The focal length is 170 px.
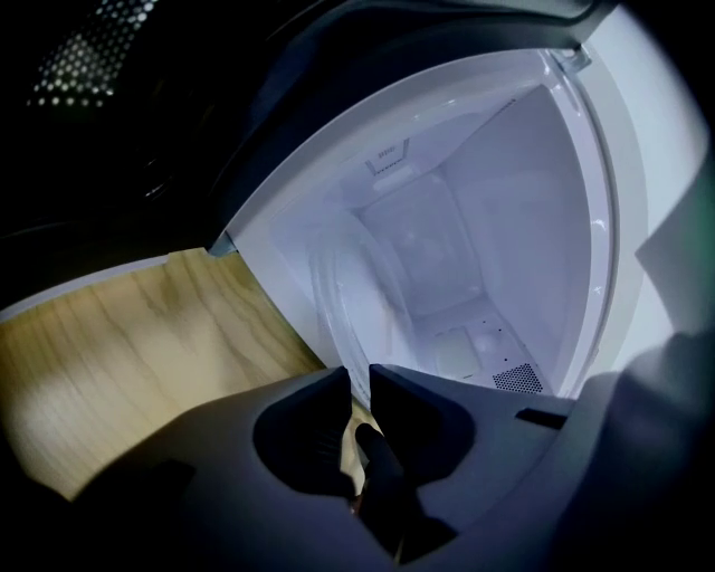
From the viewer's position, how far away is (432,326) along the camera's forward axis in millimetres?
339

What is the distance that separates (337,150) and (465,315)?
0.36 m

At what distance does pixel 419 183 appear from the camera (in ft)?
0.91

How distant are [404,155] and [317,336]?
0.822ft

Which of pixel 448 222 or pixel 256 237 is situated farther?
pixel 448 222

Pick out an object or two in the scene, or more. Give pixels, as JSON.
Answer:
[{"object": "single clear turntable plate", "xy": [341, 296]}]

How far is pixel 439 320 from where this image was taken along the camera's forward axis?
34.5cm

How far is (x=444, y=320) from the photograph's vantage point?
33.7 cm

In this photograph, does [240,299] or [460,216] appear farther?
[460,216]

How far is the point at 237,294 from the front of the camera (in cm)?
10.5

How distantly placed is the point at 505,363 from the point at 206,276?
349 millimetres

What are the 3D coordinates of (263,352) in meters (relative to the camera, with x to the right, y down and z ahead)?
(-0.069, 0.048, 0.109)

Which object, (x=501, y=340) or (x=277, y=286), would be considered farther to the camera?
(x=501, y=340)

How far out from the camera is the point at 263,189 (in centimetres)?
7.6

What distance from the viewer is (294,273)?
106 mm

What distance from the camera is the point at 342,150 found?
0.221 feet

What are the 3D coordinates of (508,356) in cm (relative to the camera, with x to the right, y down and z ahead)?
(22.4, 10.5, 19.0)

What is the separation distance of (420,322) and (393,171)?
31.2cm
